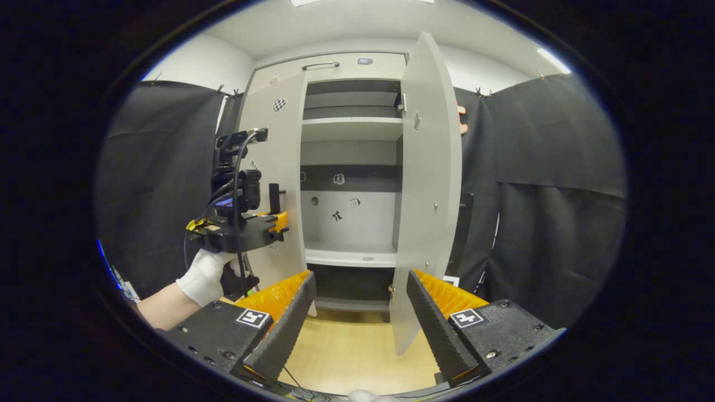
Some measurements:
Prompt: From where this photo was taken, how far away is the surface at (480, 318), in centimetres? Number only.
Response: 5.7

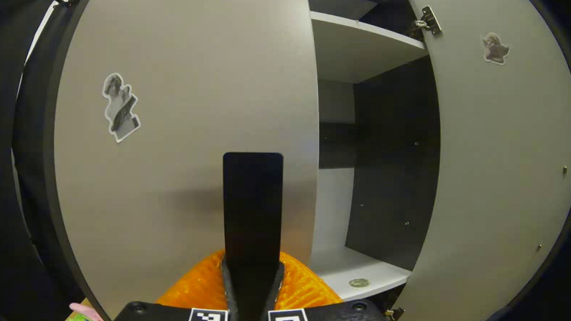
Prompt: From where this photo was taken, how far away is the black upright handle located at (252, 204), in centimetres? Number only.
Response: 11.6

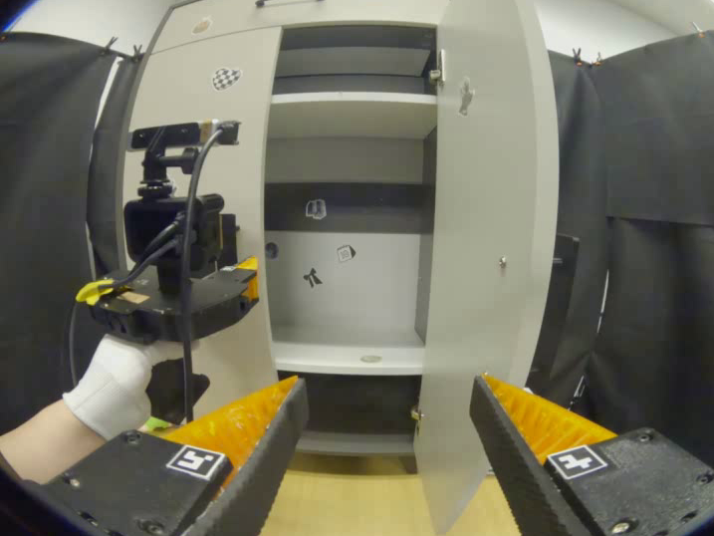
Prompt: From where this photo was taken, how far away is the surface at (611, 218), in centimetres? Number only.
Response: 84.9

